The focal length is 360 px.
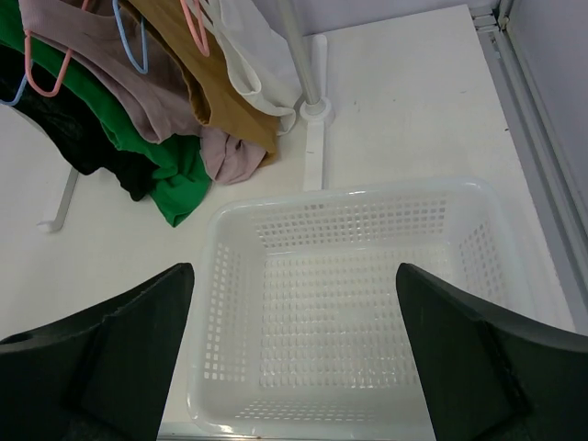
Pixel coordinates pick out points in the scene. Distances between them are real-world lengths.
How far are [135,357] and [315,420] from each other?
302 millimetres

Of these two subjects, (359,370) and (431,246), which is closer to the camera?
(359,370)

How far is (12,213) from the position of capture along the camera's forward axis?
70.8 cm

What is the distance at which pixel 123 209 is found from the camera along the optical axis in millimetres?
646

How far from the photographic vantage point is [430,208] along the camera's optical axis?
0.439 m

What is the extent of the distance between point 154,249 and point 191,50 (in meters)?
0.323

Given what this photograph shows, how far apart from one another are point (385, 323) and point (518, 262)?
0.172 m

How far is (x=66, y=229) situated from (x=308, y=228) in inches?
18.64

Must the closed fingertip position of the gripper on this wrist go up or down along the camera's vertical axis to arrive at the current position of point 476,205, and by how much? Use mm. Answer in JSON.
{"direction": "up", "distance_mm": 41}

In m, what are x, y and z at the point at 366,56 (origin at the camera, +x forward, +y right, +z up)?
(0.675, 0.129, 0.317)

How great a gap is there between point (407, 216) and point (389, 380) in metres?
0.202

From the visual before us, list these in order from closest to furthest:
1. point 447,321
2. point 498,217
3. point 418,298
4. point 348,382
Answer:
1. point 447,321
2. point 418,298
3. point 498,217
4. point 348,382

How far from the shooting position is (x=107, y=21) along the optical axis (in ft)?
1.359

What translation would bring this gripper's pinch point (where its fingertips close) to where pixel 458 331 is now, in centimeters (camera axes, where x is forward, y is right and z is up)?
(-5.6, 4.4, -0.8)

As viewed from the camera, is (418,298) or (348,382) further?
(348,382)

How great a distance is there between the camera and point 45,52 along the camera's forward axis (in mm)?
375

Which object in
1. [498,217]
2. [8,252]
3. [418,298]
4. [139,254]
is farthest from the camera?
[8,252]

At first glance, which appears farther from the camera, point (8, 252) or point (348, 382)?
point (8, 252)

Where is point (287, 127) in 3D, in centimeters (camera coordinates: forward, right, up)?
(63.1, -1.9, 17.1)

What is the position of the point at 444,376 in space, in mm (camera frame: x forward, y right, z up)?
(103, 42, -44)

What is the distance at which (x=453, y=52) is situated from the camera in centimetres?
63.3

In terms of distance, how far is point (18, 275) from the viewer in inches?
25.07

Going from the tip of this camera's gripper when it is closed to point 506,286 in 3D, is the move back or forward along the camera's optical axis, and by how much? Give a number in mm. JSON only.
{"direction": "forward", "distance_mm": 213}

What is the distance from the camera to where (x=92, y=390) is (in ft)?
0.252

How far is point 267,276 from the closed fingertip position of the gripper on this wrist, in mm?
382

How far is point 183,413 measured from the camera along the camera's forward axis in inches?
18.65

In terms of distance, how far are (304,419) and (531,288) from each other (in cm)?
31.9
